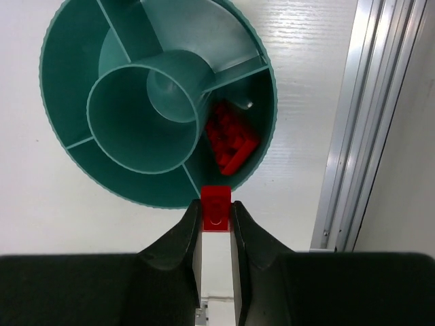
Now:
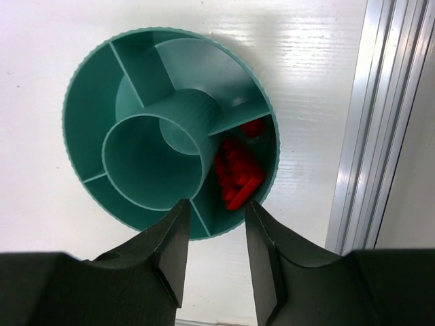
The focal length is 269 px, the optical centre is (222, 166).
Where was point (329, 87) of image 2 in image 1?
[325, 50]
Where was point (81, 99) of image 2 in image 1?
[60, 54]
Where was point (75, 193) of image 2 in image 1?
[58, 167]
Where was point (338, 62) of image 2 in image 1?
[335, 23]
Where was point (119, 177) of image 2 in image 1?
[106, 138]
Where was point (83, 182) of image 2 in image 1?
[67, 148]
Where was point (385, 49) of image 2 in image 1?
[383, 10]
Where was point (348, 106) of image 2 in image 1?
[343, 71]
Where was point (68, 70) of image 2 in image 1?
[43, 29]
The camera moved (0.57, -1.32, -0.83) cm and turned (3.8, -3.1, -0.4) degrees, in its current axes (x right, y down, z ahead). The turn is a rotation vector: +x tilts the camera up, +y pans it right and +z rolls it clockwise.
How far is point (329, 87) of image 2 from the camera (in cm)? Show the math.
Same point in image 1: (325, 50)
Lens distortion: small
With the camera's turn undone = (325, 50) rotated by (-3.8, 3.1, 0.4) degrees = (340, 69)
Shift in y = 69 − 87 = -18 px
Pixels from centre = 69 − 166 = -97 px
Depth = (focal length × move down − pixels from centre × move ahead) / shift = (269 × (-1.32) − (-97) × (-0.83)) / (-18) = (-355.08 − 80.51) / (-18) = -435.59 / (-18) = 24.2 cm
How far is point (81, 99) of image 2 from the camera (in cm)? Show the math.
Same point in image 1: (60, 54)
Lens distortion: small
With the camera's turn undone = (60, 54) rotated by (-3.8, 3.1, 0.4) degrees = (84, 76)
Shift in y = 76 − 99 = -23 px
Pixels from centre = 76 − 166 = -90 px
Depth = (focal length × move down − pixels from centre × move ahead) / shift = (269 × (-1.32) − (-90) × (-0.83)) / (-23) = (-355.08 − 74.7) / (-23) = -429.78 / (-23) = 18.7 cm
